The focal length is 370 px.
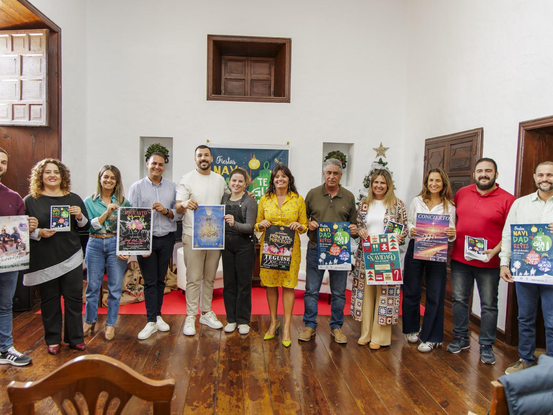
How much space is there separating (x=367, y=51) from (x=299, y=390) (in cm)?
527

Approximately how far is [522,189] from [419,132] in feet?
7.54

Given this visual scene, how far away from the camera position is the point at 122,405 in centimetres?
106

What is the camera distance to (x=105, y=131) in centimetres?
573

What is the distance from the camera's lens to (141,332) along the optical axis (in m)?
3.52

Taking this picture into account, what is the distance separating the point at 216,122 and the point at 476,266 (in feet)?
13.7

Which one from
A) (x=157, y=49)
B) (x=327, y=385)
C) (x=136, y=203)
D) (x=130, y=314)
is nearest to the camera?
(x=327, y=385)

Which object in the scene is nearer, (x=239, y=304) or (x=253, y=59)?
(x=239, y=304)

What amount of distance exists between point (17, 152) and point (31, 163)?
206 millimetres

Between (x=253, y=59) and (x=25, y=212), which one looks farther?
(x=253, y=59)

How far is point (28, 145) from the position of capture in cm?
457

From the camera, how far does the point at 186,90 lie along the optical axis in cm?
582

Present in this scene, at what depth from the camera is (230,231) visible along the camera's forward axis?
3.48m

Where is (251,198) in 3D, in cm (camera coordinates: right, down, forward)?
(-24, -8, 350)

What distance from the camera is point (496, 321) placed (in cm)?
338

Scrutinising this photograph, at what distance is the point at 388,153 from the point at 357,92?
3.71ft

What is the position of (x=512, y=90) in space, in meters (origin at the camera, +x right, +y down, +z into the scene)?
(2.34, -1.17, 3.79)

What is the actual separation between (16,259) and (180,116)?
12.0 ft

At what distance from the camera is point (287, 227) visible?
130 inches

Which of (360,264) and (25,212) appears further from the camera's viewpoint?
(360,264)

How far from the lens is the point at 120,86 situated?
18.7 ft

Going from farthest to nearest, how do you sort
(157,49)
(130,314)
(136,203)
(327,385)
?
(157,49) → (130,314) → (136,203) → (327,385)

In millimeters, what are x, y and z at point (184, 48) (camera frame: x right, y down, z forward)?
(-1447, -2489, 5770)
